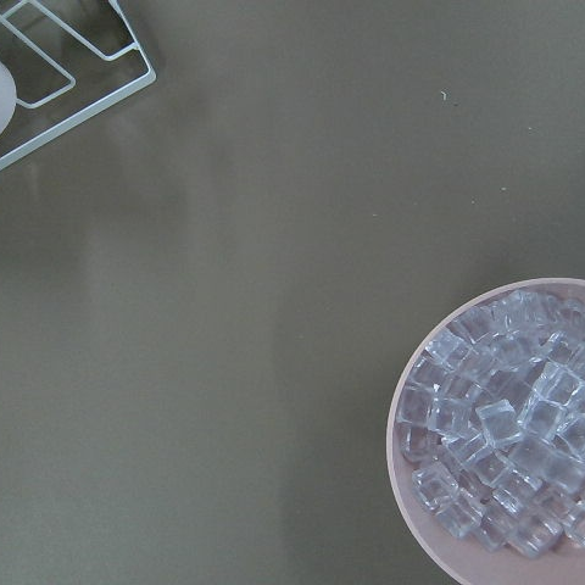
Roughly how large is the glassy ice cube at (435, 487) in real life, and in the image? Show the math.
Physical size ≈ 2.6 cm
Opposite edges: (424, 465), (443, 502)
Size in pixels = √((443 - 424)² + (502 - 465)²) = 42 px
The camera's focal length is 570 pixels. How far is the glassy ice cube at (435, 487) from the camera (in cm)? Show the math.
Depth = focal length · physical size / size in pixels = 570 · 2.6 / 42 = 35.3 cm
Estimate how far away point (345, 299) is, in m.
0.437
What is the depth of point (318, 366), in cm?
43.8
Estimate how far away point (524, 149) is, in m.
0.431
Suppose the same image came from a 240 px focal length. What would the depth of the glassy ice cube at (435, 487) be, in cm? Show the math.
Depth = focal length · physical size / size in pixels = 240 · 2.6 / 42 = 14.9 cm
